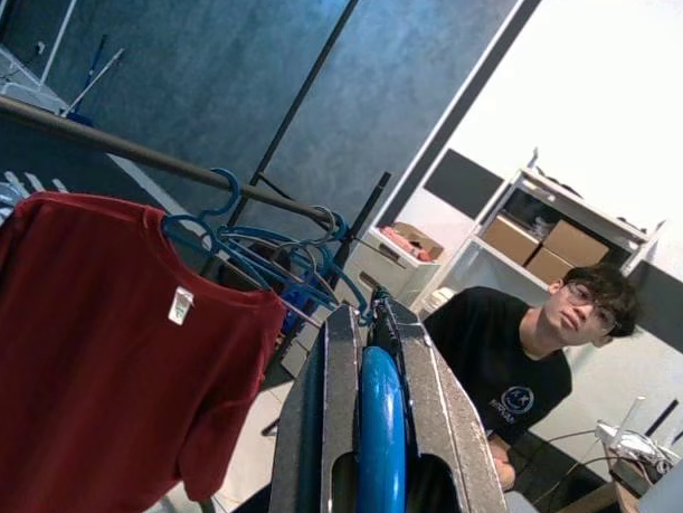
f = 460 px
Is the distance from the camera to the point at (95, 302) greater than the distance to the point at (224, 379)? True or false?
False
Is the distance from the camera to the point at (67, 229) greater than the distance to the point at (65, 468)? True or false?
False
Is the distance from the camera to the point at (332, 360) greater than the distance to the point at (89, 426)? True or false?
False
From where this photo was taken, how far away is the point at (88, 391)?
0.555 metres
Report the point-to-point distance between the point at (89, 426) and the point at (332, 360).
0.620 metres
